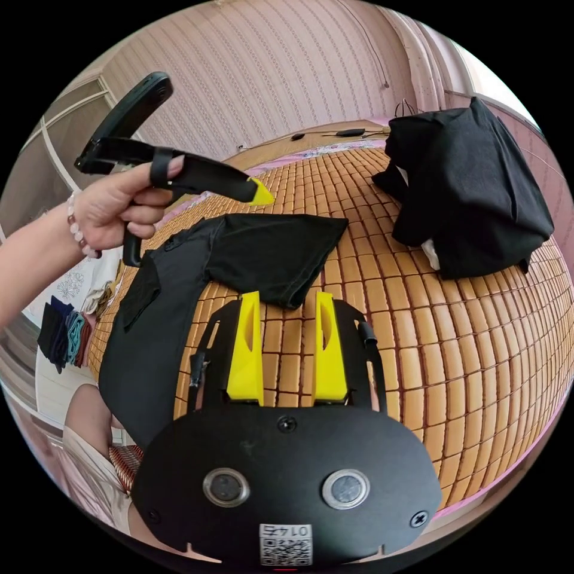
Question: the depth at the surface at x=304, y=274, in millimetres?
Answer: Looks like 275mm.

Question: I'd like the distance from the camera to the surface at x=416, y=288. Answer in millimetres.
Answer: 202mm.

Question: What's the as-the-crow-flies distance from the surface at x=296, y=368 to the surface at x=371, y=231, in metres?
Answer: Around 0.274m.

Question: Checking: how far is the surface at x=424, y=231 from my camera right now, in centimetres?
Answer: About 19.5cm.

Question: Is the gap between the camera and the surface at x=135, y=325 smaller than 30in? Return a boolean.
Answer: true

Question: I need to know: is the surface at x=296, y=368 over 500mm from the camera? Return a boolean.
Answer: false

